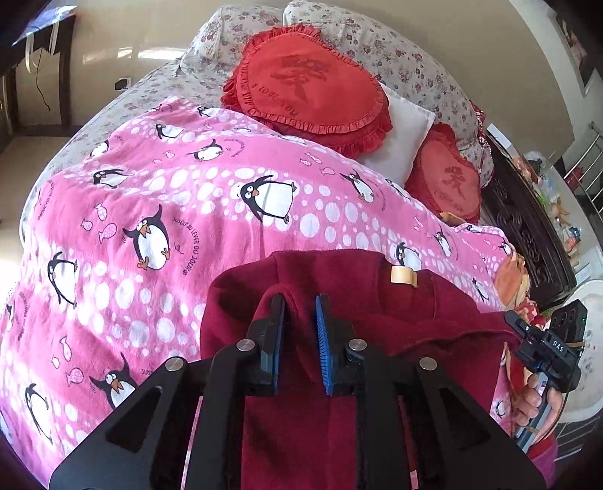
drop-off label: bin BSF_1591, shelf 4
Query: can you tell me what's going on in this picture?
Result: a black two-jawed gripper is held over a dark red garment lying on a bed with a pink penguin blanket, with red frilly cushions and pillows at the far end and a hand holding another black device on the right.
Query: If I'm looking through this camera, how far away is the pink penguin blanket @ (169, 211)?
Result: 18.4 cm
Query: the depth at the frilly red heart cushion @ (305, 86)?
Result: 43.9 cm
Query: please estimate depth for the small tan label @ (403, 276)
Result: 23.5 cm
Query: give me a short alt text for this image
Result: black gripper jaws over a dark red garment on a bed with a pink penguin blanket.
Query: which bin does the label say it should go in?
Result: it should go in bin BSF_1591.
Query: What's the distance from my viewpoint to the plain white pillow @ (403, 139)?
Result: 58.1 cm
